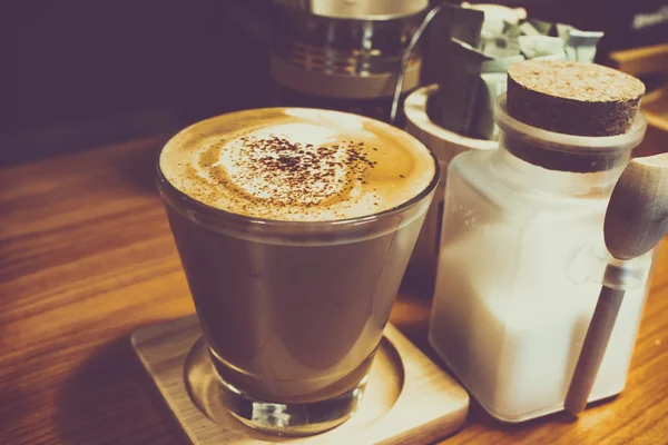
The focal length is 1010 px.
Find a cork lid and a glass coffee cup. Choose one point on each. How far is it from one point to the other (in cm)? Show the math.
Cork lid: pixel (572, 97), depth ≈ 32.2 cm
Glass coffee cup: pixel (294, 253), depth ≈ 29.7 cm
Offset across the image ≈ 10.1 cm
Depth offset = 32.2 − 29.7 = 2.5 cm
Total distance = √(offset across the image² + depth offset²) = √(10.1² + 2.5²) = 10.4 cm
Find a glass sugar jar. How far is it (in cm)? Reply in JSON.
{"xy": [531, 266], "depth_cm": 34.2}
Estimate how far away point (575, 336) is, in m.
0.354
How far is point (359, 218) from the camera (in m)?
0.296
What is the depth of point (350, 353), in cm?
33.6
